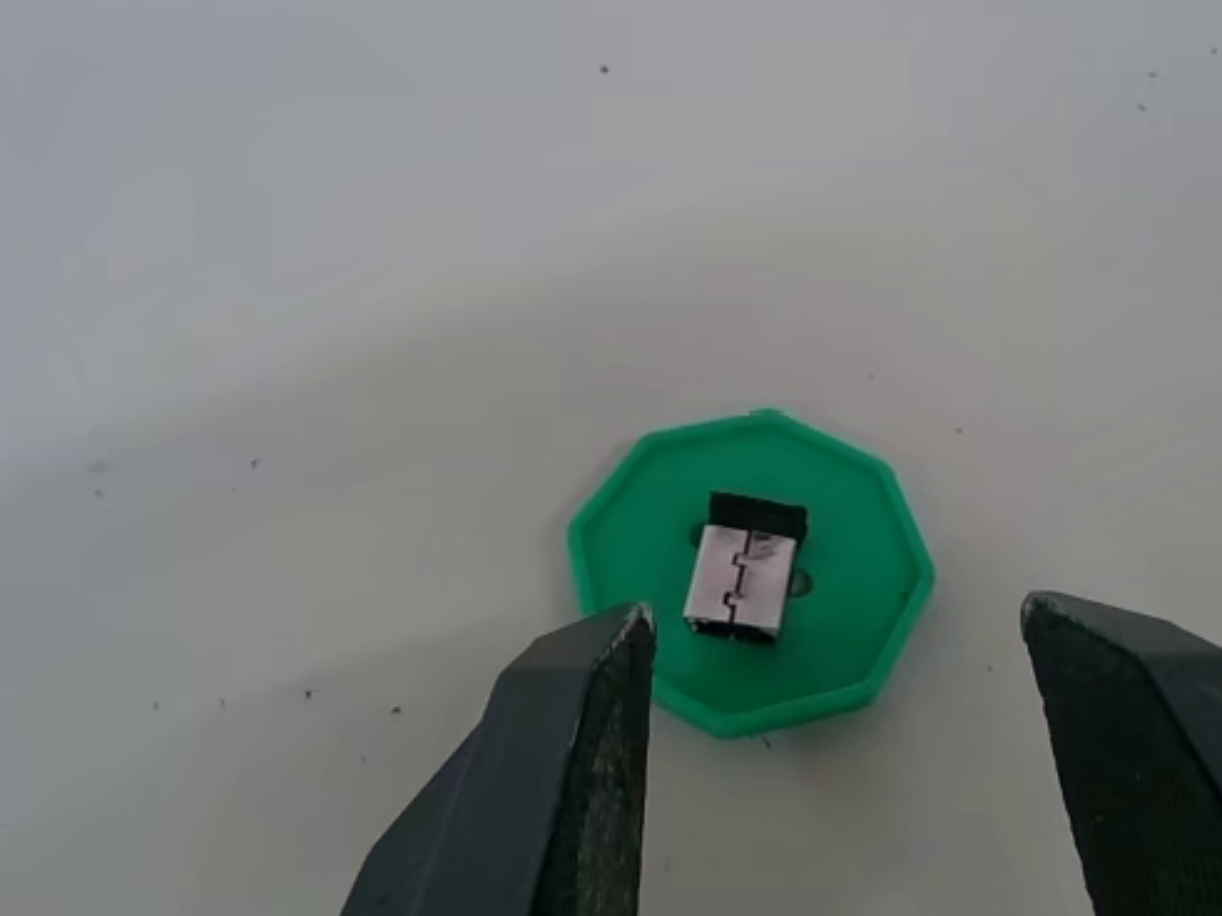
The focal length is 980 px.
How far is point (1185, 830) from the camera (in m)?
0.07
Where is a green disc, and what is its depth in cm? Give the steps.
Location: (630, 538)
Edges: (593, 612), (918, 527)
Apparent span = √((918 - 593)² + (612 - 527)²) = 336 px
Physical span ≈ 4.6 cm
Distance = focal length × physical span / apparent span = 980 × 4.6 / 336 = 13.4 cm
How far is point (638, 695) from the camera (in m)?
0.09
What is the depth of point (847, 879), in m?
0.11
